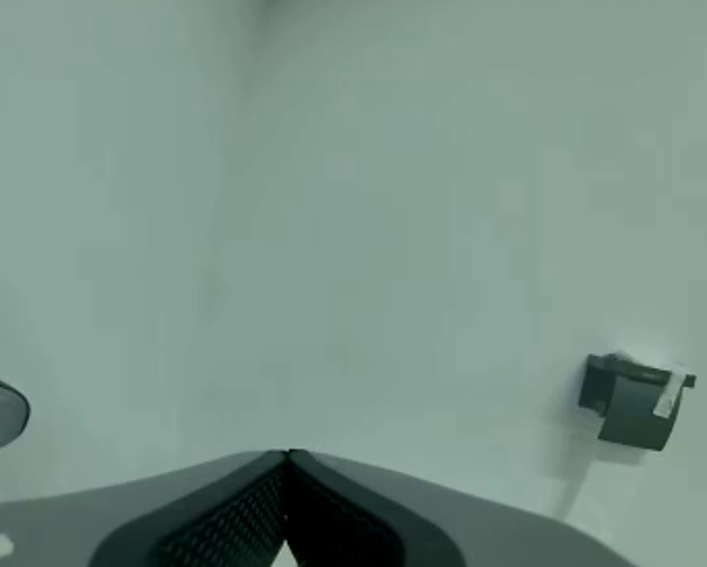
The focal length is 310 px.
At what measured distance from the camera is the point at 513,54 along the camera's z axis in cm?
66.3

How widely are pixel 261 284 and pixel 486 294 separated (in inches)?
22.07

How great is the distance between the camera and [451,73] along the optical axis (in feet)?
2.348

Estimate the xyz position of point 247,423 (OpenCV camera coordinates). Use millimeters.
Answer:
(-287, 390, 781)

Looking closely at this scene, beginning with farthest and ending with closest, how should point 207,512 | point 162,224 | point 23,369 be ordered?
1. point 162,224
2. point 23,369
3. point 207,512

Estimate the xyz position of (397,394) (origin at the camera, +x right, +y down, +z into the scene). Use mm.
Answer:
(101, 237, 659)

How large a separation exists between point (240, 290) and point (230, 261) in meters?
0.104

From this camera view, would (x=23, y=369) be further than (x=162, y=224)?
No

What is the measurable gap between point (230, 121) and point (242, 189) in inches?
11.35

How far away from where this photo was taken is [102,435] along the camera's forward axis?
2.043ft

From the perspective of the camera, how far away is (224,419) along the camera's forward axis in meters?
0.811

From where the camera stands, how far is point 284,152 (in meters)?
0.872

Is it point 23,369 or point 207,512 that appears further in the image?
point 23,369

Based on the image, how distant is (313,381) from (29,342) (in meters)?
0.682

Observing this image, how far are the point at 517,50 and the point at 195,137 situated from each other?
0.918m

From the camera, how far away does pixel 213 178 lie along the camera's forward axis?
932 mm

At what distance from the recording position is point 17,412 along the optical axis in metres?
0.078

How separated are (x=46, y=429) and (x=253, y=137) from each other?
3.369ft

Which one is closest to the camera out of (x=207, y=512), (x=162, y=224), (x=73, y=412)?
(x=207, y=512)

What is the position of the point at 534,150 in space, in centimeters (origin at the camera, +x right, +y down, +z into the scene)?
(39.4, -28.5, 62.8)

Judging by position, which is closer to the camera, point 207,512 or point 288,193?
point 207,512

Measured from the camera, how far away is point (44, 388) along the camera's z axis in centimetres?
48.6

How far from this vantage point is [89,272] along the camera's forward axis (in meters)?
0.592
